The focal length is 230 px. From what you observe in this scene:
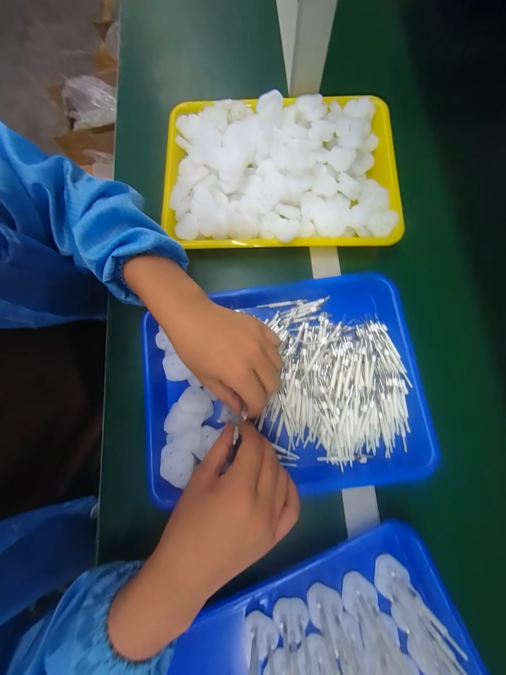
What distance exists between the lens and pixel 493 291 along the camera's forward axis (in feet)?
2.859

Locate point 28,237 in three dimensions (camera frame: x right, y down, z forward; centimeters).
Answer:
(-22.4, -9.9, 22.9)

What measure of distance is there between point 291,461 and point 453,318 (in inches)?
43.34

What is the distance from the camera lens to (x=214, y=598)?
0.811 ft

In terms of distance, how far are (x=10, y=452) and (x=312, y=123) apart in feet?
1.768

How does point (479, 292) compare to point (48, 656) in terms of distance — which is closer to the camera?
point (48, 656)

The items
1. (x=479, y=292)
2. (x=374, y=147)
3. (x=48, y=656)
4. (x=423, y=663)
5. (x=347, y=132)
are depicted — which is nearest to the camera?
(x=48, y=656)

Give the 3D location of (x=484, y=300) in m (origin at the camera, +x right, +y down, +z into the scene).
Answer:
(0.901, -0.145, 0.894)

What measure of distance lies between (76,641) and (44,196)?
381mm

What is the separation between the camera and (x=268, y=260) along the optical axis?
336mm

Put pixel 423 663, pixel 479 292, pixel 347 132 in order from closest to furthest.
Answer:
1. pixel 423 663
2. pixel 347 132
3. pixel 479 292

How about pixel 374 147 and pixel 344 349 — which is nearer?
pixel 344 349

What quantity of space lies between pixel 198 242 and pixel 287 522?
1.116 feet

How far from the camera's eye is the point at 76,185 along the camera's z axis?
24.9 centimetres

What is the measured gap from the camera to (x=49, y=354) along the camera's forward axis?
0.263 metres

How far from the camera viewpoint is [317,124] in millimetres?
327

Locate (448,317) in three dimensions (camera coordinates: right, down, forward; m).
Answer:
(0.840, -0.085, 0.987)

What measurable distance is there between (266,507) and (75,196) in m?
0.361

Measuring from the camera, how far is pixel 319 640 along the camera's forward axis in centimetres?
24.6

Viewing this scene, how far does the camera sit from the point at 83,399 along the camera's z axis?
0.997ft

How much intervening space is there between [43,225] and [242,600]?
1.455 ft

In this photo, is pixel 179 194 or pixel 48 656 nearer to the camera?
pixel 48 656

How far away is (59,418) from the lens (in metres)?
0.274
